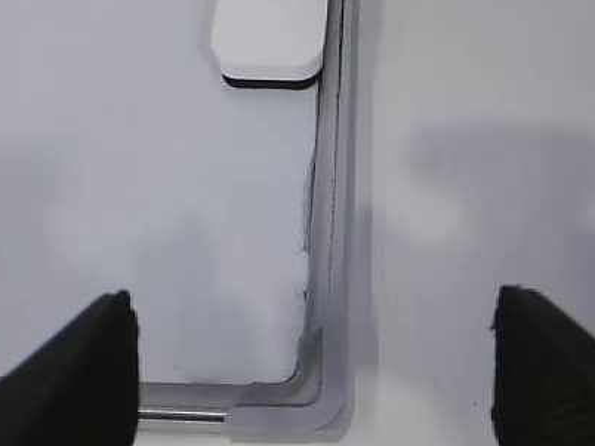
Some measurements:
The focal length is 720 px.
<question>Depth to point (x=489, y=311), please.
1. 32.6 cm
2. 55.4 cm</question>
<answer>1.</answer>
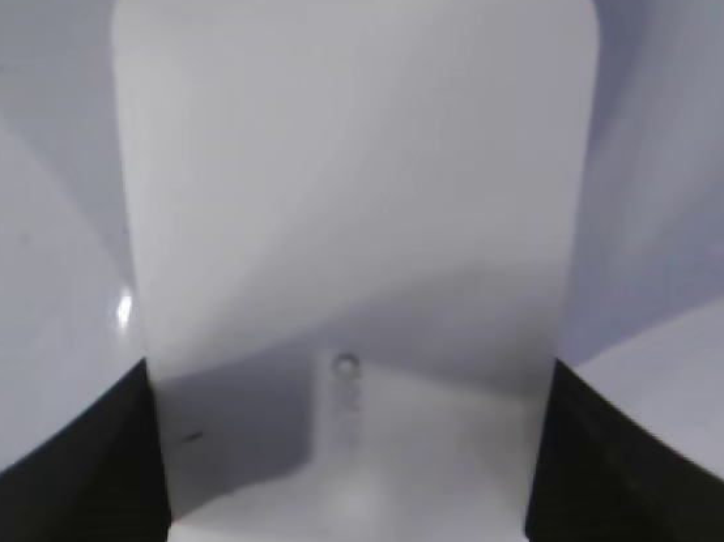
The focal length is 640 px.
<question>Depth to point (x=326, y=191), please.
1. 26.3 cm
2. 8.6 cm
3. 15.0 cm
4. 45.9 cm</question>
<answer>2.</answer>
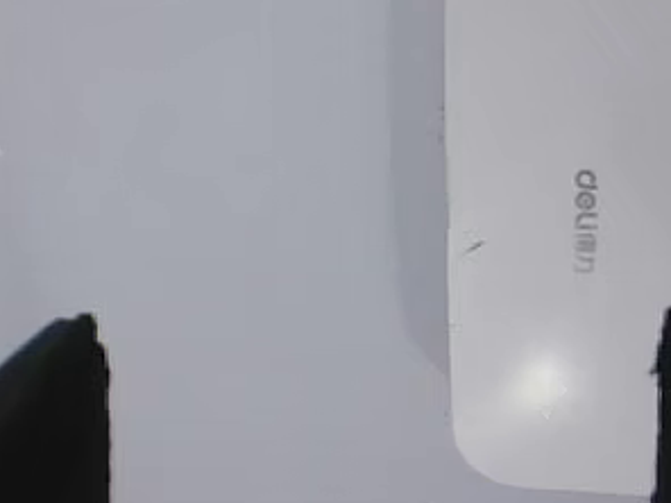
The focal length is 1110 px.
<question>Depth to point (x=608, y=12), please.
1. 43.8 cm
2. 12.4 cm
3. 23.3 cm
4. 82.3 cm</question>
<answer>3.</answer>
